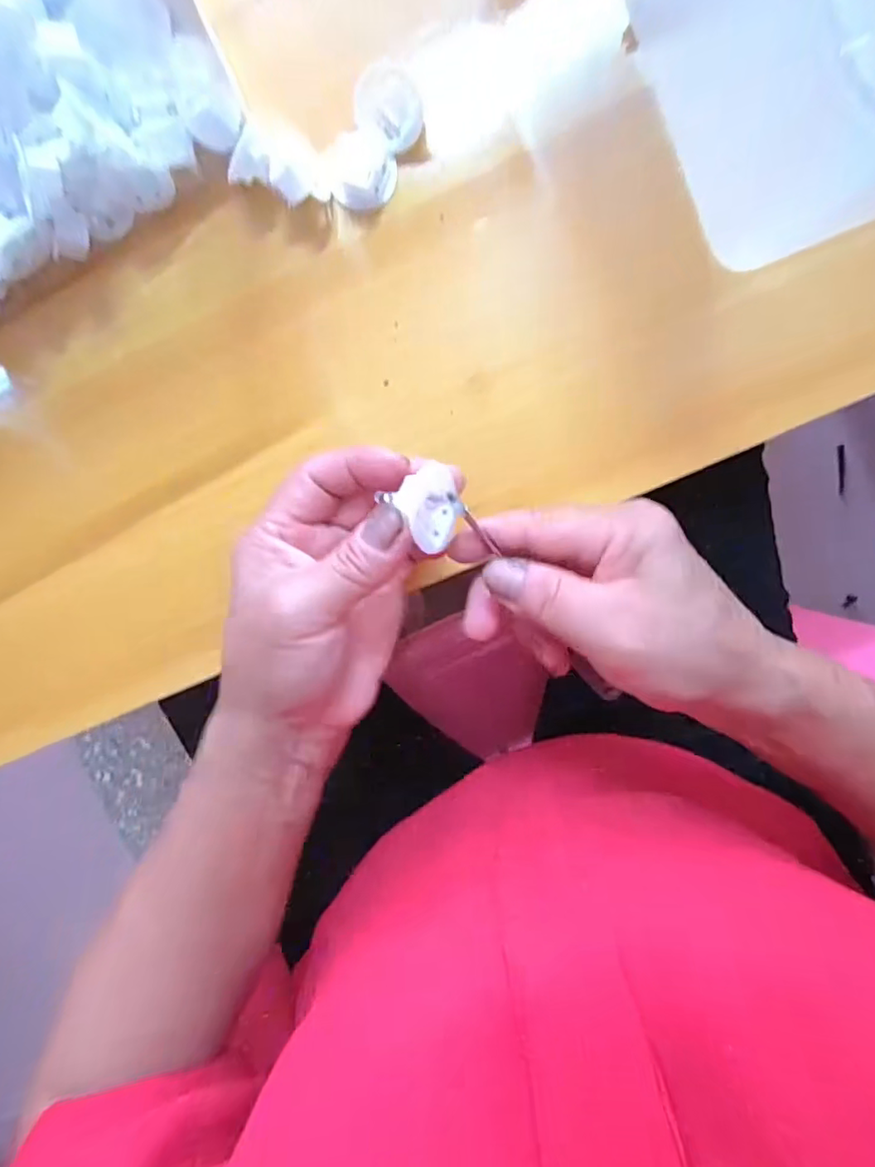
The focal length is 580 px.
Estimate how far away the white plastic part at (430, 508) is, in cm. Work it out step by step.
Edge pixels: (406, 476), (446, 549)
Actual size ≈ 3.3 cm
Size in the image = √((446 - 406)² + (549 - 476)²) = 83 px
Distance = focal length × actual size / size in the image = 580 × 3.3 / 83 = 23.1 cm
